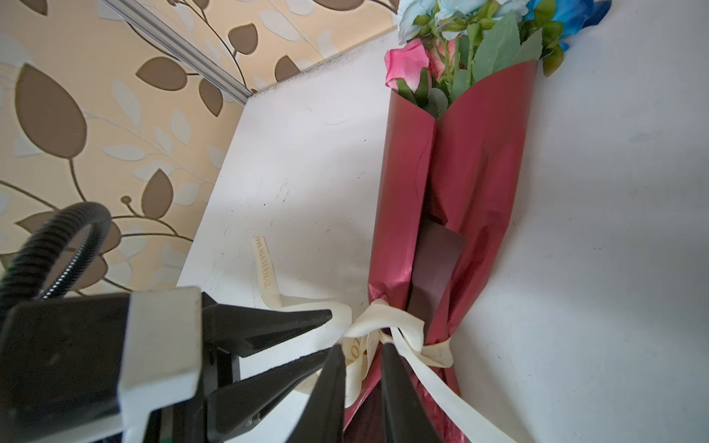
Which border of the image, left or right, is farther from the bouquet?
left
Is the gripper's right side, from the camera's view, the side facing the bouquet?
yes
